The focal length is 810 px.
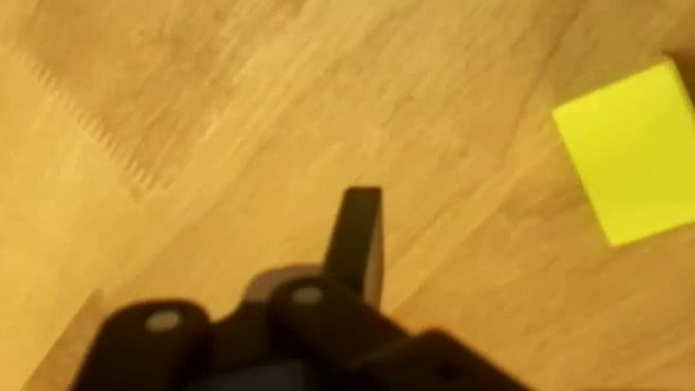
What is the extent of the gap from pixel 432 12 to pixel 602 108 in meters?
0.060

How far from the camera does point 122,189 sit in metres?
0.275

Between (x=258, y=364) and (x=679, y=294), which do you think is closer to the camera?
(x=258, y=364)

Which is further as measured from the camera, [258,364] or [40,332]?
[40,332]

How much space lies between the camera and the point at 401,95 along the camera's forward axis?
22.0 centimetres

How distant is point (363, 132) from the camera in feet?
0.752

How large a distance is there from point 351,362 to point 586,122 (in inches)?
3.75

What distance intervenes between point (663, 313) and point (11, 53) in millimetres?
221

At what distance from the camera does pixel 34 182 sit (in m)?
0.292

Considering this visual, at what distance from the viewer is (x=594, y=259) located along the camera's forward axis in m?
0.210

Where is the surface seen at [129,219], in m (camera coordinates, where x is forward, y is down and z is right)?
(0.278, 0.007, -0.071)

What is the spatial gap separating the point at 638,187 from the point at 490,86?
0.054 m

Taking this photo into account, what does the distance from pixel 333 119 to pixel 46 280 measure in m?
0.133

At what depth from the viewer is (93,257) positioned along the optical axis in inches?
11.40

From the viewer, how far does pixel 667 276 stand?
7.97 inches

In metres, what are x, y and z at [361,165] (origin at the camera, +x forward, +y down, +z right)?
(0.233, -0.009, 0.004)

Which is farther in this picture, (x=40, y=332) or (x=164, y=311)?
(x=40, y=332)

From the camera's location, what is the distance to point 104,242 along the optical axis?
11.24 inches

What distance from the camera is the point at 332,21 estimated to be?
0.733ft

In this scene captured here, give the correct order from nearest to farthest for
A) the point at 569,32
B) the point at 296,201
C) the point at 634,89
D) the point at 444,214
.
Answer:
the point at 634,89
the point at 569,32
the point at 444,214
the point at 296,201

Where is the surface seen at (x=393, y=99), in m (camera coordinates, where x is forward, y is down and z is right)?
(0.222, -0.027, 0.013)

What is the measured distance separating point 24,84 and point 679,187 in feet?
0.702

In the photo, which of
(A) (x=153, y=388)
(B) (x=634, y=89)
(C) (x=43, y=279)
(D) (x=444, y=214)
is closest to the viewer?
(A) (x=153, y=388)
